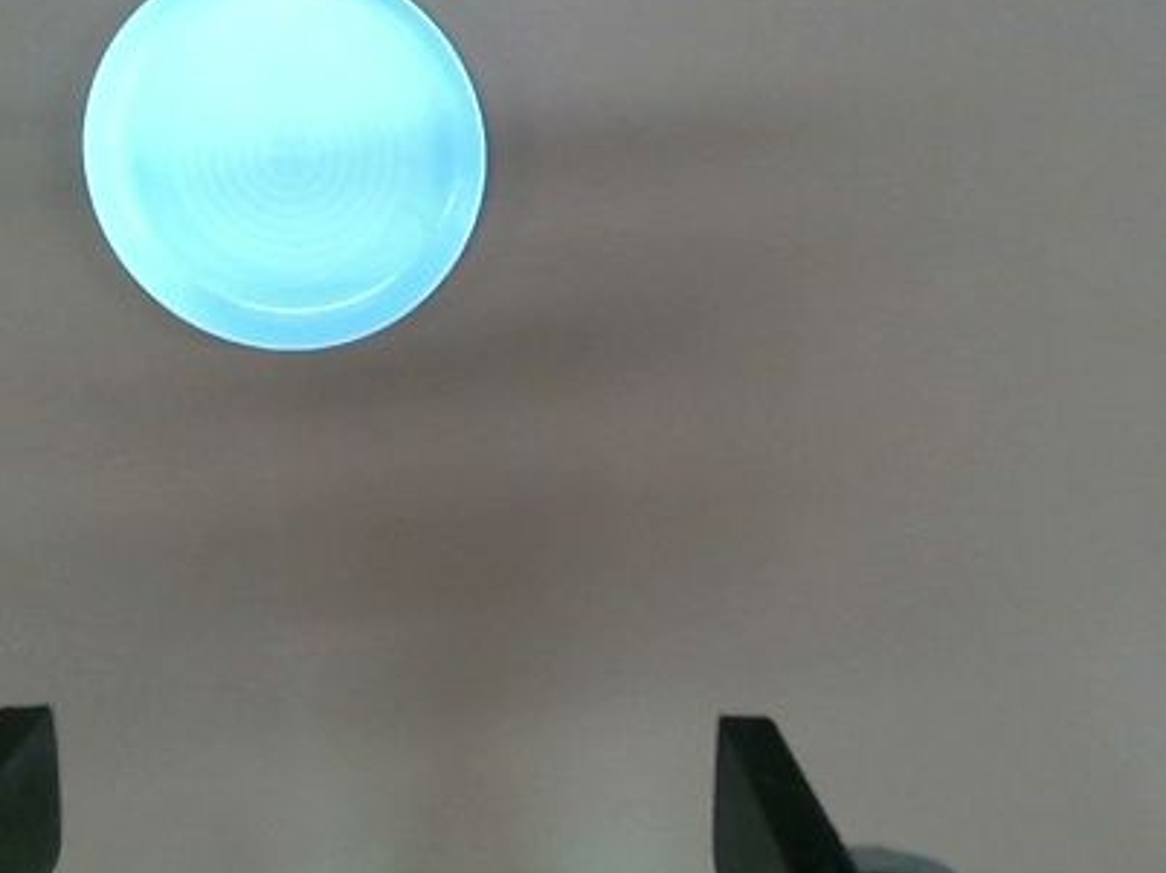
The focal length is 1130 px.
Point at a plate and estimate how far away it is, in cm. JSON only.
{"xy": [285, 158], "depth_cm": 53.9}
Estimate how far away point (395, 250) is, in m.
0.556
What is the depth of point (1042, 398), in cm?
60.4
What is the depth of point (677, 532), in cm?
61.8
